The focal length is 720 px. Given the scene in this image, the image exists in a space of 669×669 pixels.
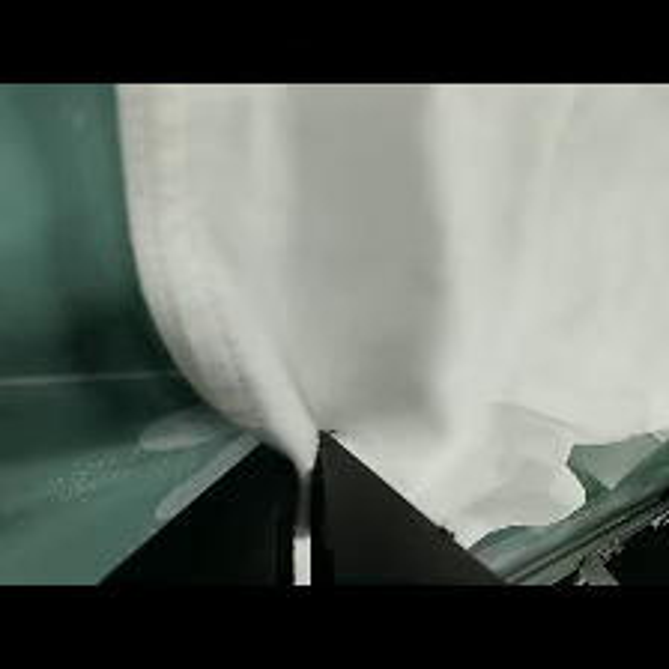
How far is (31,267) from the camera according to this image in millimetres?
103

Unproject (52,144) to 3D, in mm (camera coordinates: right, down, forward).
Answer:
(-34, -27, 95)

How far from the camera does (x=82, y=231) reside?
104 mm

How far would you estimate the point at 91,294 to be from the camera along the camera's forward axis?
0.363ft

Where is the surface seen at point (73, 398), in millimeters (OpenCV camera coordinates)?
(-40, 9, 121)

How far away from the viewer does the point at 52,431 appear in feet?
0.400

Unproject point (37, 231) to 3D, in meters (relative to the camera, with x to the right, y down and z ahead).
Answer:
(-0.039, -0.016, 0.101)

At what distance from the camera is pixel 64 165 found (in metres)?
0.097

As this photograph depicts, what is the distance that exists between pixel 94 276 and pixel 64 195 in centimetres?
1.4

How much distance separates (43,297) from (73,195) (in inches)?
0.66

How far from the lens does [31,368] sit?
11.3cm

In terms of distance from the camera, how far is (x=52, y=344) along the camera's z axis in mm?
113

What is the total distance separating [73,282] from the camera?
0.355ft

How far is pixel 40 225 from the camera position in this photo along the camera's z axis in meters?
0.101
